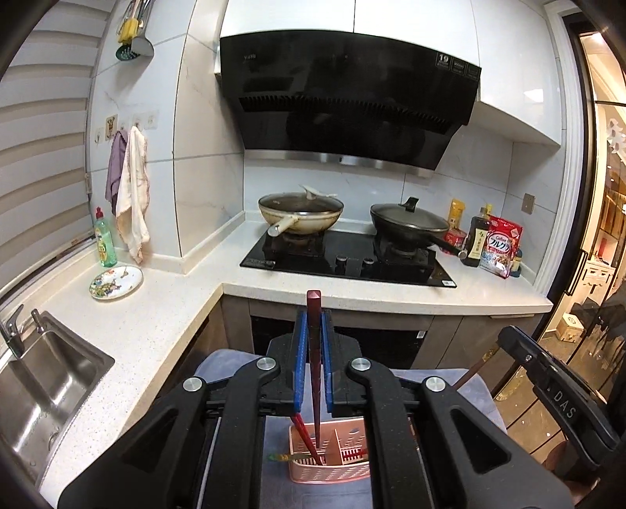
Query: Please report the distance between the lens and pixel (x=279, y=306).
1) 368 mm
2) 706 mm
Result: 2
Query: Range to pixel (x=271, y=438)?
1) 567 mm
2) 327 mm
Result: 2
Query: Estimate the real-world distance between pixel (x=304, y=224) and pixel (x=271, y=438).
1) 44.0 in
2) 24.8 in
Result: 2
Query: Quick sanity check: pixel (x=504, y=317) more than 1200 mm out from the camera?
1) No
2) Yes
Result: 1
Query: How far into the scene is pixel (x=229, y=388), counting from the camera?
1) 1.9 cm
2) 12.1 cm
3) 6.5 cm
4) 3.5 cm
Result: 3
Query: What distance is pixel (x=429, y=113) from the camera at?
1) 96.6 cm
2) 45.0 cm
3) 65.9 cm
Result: 3
